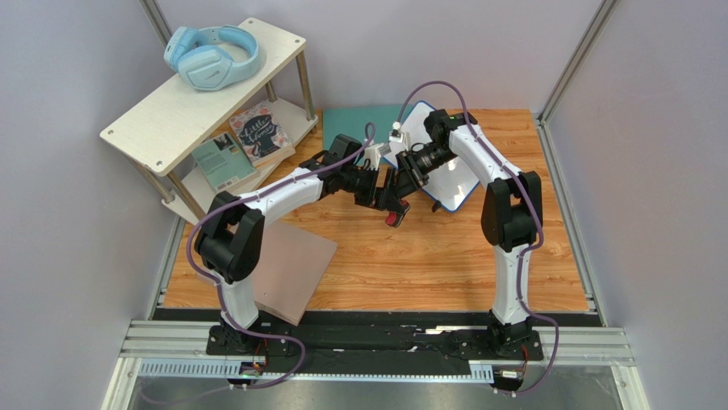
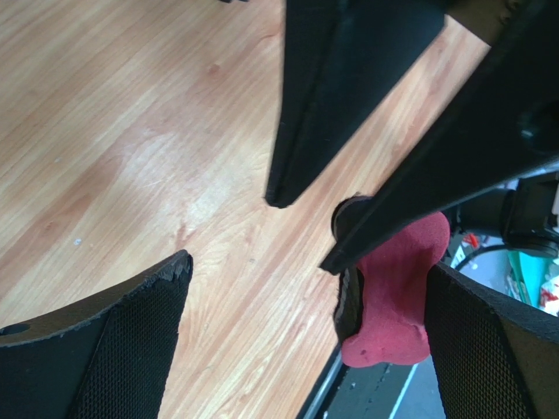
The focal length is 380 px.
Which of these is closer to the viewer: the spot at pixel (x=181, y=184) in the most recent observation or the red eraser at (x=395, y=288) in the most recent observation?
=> Of the red eraser at (x=395, y=288) in the most recent observation and the spot at pixel (x=181, y=184) in the most recent observation, the one nearer the lens is the red eraser at (x=395, y=288) in the most recent observation.
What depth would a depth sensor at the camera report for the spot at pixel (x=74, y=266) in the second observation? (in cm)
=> The depth of the spot at pixel (x=74, y=266) in the second observation is 21.5 cm.
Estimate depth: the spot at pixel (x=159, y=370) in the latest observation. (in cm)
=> The spot at pixel (x=159, y=370) in the latest observation has a depth from the camera of 12.3 cm.
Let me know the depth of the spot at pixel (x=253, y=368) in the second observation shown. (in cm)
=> Measured from the camera, the spot at pixel (x=253, y=368) in the second observation shown is 30.7 cm away.
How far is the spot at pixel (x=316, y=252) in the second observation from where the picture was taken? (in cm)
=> In camera coordinates, the spot at pixel (x=316, y=252) in the second observation has a depth of 33.7 cm.
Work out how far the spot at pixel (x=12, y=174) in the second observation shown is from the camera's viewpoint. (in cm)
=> Seen from the camera, the spot at pixel (x=12, y=174) in the second observation shown lies at a depth of 19.2 cm.
